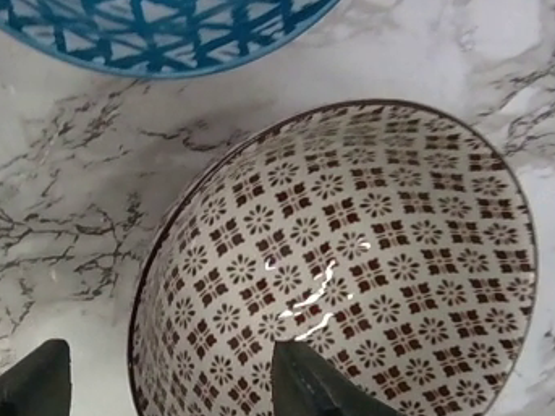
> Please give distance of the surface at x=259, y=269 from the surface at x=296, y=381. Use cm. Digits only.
9.7
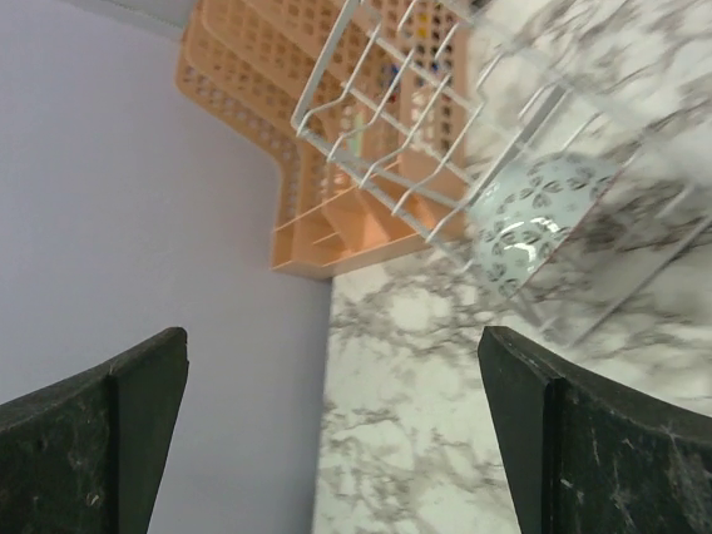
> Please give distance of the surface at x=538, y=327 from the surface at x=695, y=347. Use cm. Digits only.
12.2
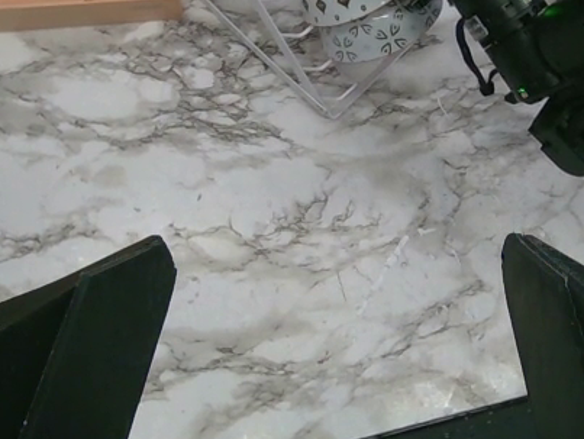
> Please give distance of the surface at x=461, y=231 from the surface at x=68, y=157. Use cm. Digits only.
37.8
